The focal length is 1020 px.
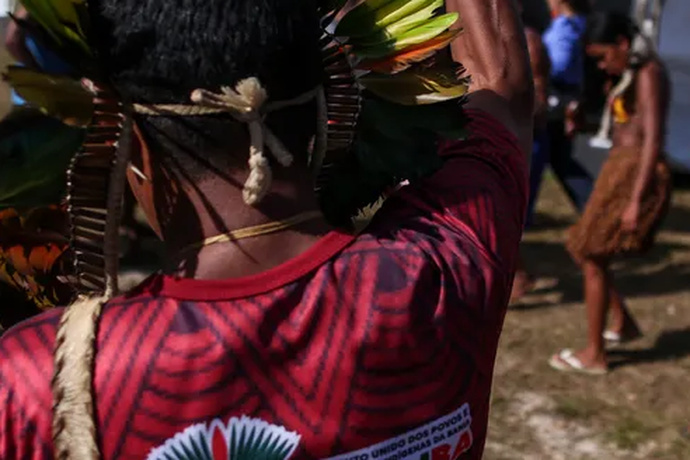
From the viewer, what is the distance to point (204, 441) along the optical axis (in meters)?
1.17

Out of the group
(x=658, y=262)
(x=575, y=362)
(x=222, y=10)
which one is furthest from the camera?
(x=658, y=262)

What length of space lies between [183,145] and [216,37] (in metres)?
0.15

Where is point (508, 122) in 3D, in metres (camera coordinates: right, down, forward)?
(0.27, -0.17, 1.65)

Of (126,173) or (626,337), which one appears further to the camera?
(626,337)

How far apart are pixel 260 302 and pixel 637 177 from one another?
13.8ft

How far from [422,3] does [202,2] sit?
46 cm

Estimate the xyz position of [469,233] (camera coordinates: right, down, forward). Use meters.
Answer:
(0.17, 0.00, 1.39)

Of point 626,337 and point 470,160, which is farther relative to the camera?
point 626,337

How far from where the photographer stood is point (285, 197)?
1269 mm

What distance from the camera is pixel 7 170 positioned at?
1.34 meters

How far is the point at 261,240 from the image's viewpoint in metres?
1.25

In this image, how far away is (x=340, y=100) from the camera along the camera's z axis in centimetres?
133

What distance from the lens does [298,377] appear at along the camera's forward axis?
3.89ft

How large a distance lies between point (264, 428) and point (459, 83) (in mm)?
588

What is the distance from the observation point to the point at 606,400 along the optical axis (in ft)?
16.4

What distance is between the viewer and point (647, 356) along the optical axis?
5.59 metres

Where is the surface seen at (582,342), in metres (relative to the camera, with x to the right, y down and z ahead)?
(1.35, 0.64, 5.72)

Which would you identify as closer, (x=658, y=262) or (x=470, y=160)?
(x=470, y=160)

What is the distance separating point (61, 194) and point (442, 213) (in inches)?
19.6

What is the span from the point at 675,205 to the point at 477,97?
7.89 m

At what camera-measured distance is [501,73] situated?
5.55 ft

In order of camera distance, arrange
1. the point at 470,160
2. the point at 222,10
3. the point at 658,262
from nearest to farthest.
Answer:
the point at 222,10 < the point at 470,160 < the point at 658,262
